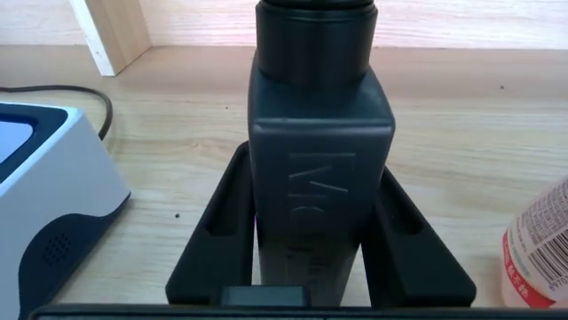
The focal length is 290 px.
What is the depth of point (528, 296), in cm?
11.7
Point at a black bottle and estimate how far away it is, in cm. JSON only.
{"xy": [318, 151], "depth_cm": 6.9}
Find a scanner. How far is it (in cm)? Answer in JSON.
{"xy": [44, 195], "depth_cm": 12.9}
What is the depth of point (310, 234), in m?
0.09
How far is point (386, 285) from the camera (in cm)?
7.5
